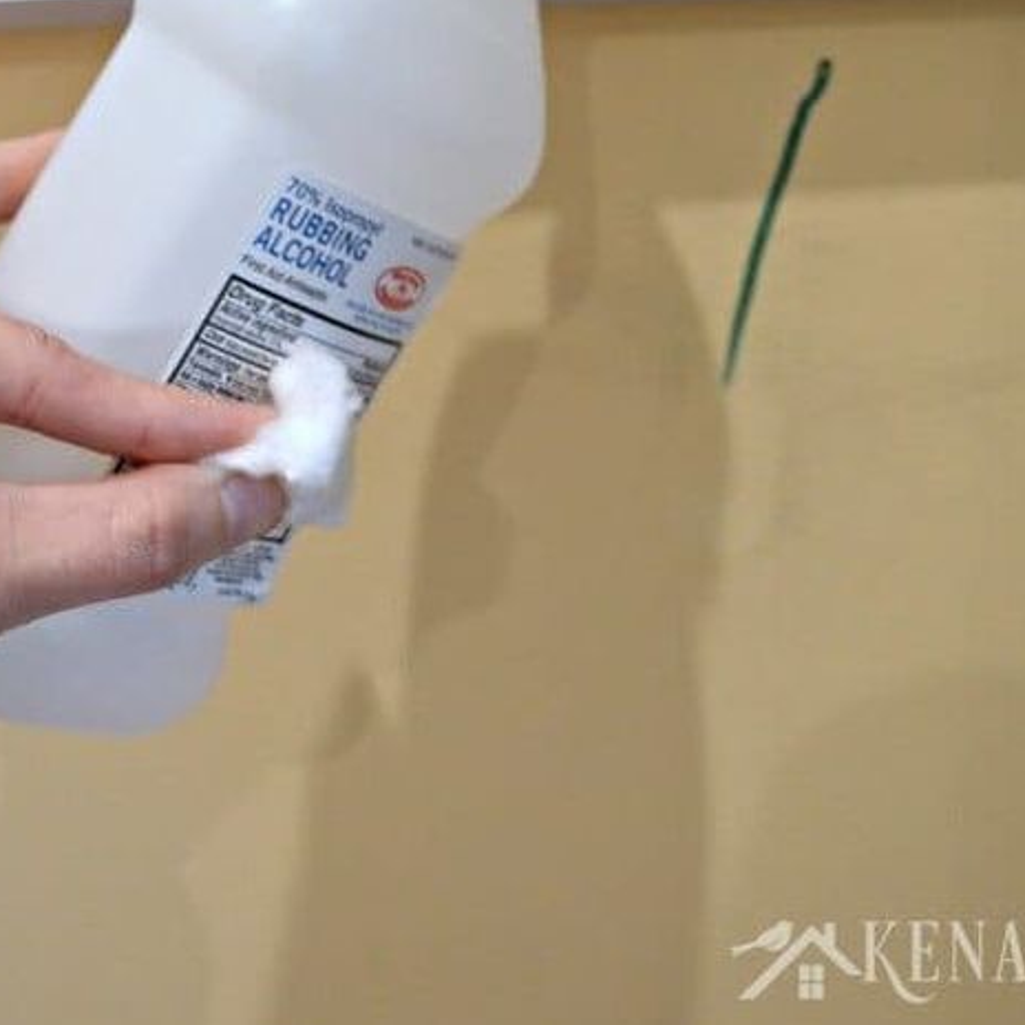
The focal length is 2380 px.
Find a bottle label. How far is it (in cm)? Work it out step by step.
Position in the image: (316, 301)
Edge pixels: (184, 588), (361, 199)
Apparent span = √((361 − 184)² + (588 − 199)²) = 427 px
Physical span ≈ 7.2 cm
Depth = focal length × physical span ÷ apparent span = 2380 × 7.2 ÷ 427 = 40.1 cm
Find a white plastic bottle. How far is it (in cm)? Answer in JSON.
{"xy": [279, 173], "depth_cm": 39.7}
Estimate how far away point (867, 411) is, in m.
0.49
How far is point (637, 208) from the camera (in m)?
0.47
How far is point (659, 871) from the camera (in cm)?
52.7
